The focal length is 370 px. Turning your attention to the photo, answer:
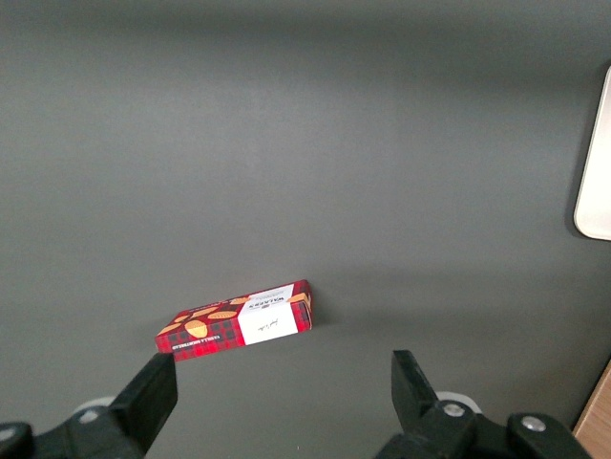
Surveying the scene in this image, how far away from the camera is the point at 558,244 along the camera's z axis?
0.545 meters

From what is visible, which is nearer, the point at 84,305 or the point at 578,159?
the point at 578,159

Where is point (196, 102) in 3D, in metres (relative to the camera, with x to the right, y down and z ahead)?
(-0.158, -0.186, 0.521)

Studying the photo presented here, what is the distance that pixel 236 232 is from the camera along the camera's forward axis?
552mm

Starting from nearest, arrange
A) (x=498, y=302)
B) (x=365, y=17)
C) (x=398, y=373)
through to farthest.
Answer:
(x=398, y=373), (x=365, y=17), (x=498, y=302)

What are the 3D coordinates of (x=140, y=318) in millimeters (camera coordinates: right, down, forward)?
(-262, 132, 577)

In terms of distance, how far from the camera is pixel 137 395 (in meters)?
0.109

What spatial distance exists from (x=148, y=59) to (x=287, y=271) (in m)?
0.358

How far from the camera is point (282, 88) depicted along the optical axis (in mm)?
516

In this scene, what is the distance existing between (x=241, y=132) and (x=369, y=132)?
0.600 feet

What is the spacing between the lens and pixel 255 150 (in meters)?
0.531

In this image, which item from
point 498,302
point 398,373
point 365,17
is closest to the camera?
point 398,373

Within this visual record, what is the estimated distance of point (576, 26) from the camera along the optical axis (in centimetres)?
49.2

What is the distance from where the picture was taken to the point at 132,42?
0.509m

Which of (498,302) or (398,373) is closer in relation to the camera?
(398,373)

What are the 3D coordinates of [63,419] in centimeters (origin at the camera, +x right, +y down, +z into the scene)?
(-43.0, 32.4, 64.7)

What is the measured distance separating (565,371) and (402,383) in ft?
2.028

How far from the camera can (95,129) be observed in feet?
1.738

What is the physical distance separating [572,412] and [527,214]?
348mm

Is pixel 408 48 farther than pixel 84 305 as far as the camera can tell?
No

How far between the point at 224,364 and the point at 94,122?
0.410 metres

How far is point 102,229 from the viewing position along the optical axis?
0.554 metres

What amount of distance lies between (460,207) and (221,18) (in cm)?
42.5
